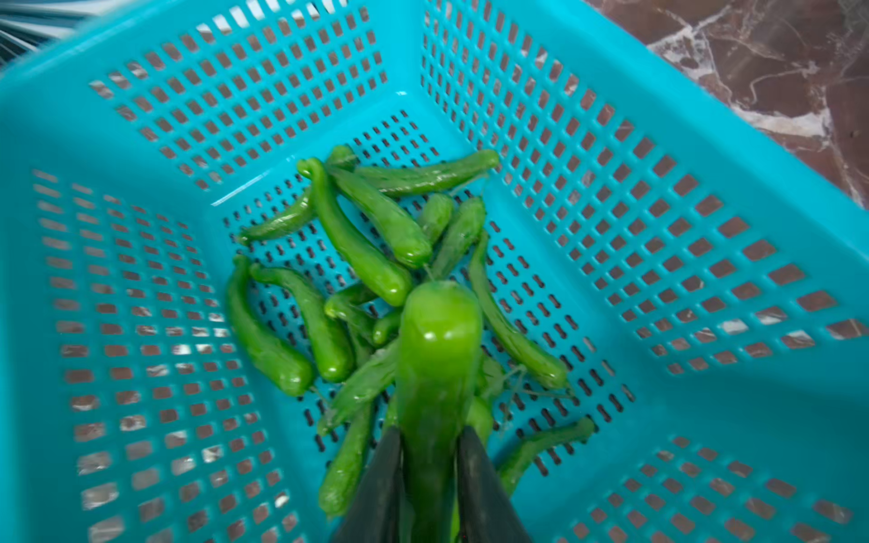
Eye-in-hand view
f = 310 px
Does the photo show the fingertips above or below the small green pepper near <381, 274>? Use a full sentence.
In the photo, the fingertips are below the small green pepper near <381, 274>.
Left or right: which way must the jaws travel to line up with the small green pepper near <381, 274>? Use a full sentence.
To grasp the small green pepper near <381, 274>, the jaws have to slide left.
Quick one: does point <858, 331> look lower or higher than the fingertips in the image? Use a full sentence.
In the image, point <858, 331> appears higher than the fingertips.
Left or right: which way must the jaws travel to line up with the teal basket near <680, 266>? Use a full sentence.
To grasp the teal basket near <680, 266>, the jaws have to slide right.
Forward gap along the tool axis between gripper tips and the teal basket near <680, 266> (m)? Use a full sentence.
Projected onto the approach axis, the distance from the fingertips to the teal basket near <680, 266> comes to 0.063 m.
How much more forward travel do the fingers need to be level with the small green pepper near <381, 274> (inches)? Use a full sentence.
Along where the gripper points, the separation between its tips and the small green pepper near <381, 274> is 3.7 in.
